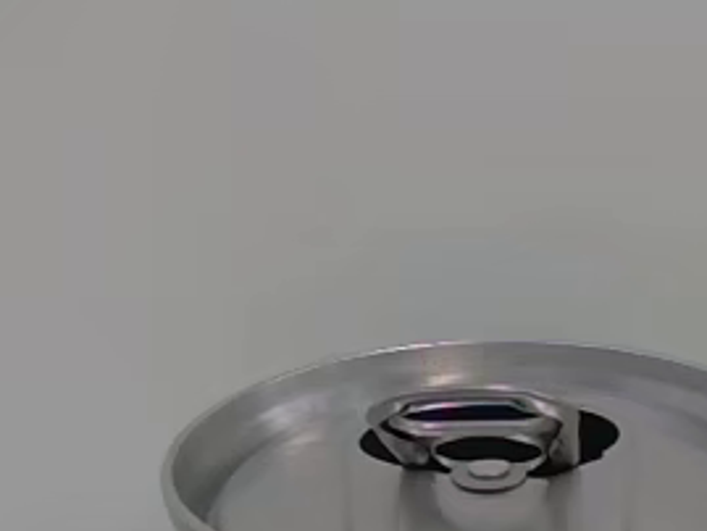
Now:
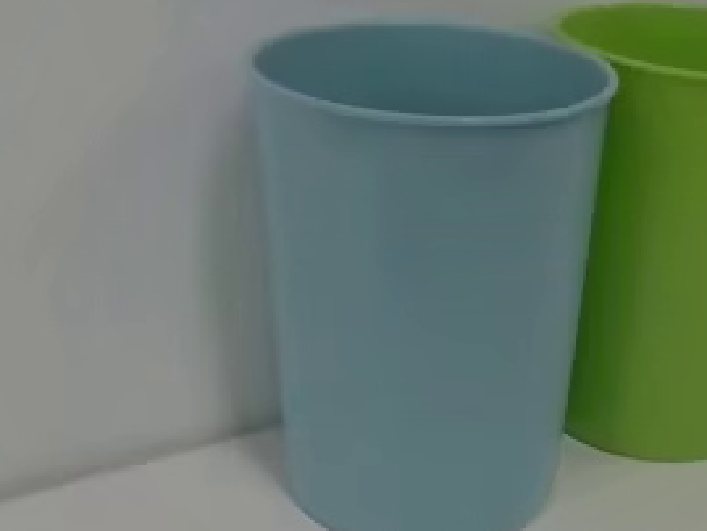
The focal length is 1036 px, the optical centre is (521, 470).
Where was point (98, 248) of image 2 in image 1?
out of view
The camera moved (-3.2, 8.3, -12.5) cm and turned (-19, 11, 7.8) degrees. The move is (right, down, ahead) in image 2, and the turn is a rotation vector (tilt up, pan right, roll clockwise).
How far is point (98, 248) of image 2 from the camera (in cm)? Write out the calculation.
Match in image 1: out of view, so can't triangulate
Estimated depth ≈ 50.5 cm
